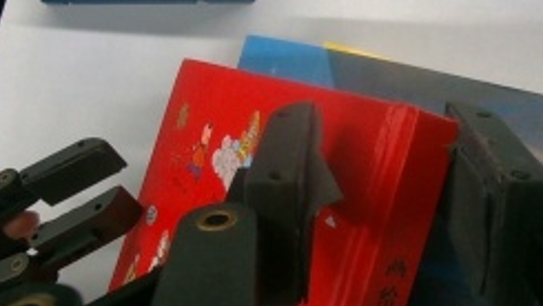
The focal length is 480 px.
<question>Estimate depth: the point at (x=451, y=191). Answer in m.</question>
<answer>0.09</answer>
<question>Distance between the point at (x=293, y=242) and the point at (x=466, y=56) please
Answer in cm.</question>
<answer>12</answer>
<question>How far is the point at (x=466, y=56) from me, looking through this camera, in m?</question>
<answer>0.17</answer>
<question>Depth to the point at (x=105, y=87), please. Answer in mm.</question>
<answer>331</answer>
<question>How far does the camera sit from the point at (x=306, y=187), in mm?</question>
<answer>82</answer>
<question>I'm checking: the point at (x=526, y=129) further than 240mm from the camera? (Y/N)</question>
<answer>N</answer>
